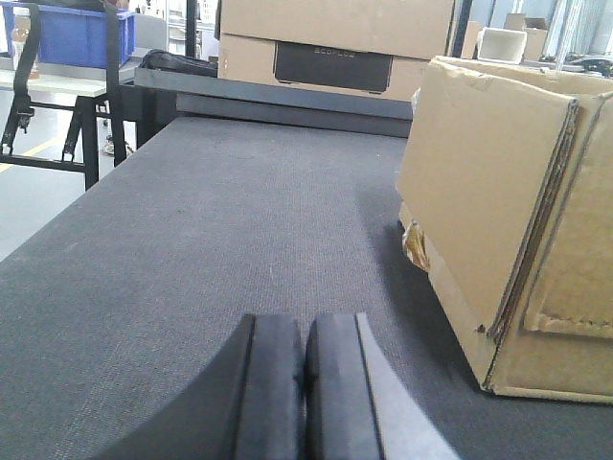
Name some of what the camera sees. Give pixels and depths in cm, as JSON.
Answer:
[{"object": "carton", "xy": [480, 172], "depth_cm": 34.6}, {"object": "blue bin", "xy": [71, 33], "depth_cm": 131.4}, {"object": "dark label", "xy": [332, 68], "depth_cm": 96.6}]

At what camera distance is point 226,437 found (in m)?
0.065

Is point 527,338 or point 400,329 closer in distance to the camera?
point 527,338

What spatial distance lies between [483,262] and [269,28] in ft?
2.419

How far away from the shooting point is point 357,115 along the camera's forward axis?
0.988m

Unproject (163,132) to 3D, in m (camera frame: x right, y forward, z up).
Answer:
(-0.232, 0.836, 0.135)

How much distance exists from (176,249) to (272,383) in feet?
1.297

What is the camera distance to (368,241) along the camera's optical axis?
0.522 metres

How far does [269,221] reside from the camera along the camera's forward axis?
541 millimetres

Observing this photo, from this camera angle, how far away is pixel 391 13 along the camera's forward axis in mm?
932

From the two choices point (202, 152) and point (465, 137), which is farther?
point (202, 152)

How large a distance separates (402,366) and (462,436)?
61mm

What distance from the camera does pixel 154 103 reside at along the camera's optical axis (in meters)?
1.266

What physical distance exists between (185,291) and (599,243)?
294 millimetres

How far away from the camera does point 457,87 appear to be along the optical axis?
0.413 metres

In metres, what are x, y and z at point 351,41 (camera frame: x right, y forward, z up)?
(0.114, 0.947, 0.334)

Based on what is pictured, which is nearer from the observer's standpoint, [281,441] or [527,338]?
[281,441]

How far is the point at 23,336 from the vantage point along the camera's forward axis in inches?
12.73
